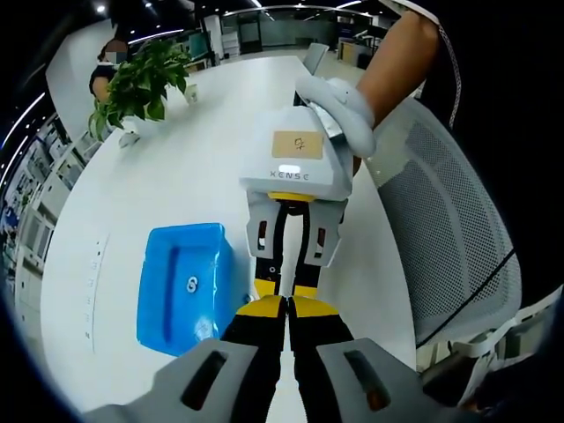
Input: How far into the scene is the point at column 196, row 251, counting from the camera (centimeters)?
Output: 25.3 centimeters
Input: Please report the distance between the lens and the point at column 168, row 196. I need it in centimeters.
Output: 32.4 centimeters
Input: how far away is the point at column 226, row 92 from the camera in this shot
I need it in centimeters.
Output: 63.2 centimeters
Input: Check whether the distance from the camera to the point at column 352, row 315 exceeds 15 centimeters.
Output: Yes
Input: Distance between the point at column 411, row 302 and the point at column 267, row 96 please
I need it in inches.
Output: 27.7 inches
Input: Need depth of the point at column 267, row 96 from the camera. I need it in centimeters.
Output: 56.4 centimeters
